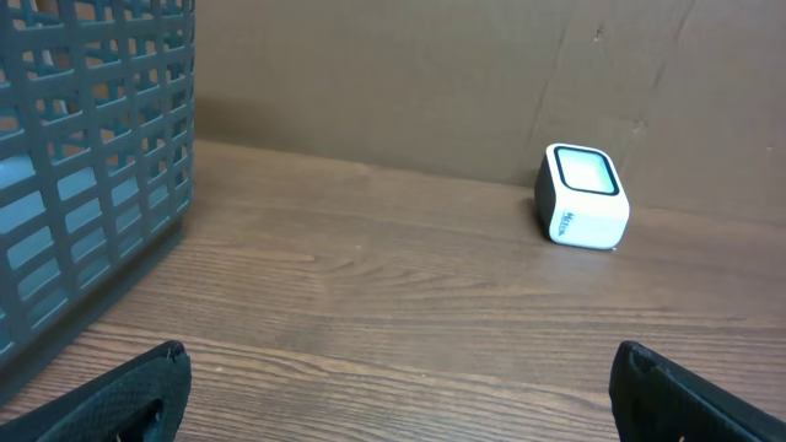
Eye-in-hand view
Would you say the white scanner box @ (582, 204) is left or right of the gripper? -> right
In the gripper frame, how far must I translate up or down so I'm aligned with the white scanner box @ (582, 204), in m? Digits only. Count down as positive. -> 0.110
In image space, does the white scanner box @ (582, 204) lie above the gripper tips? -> yes
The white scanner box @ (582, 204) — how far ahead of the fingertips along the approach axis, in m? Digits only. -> 0.349
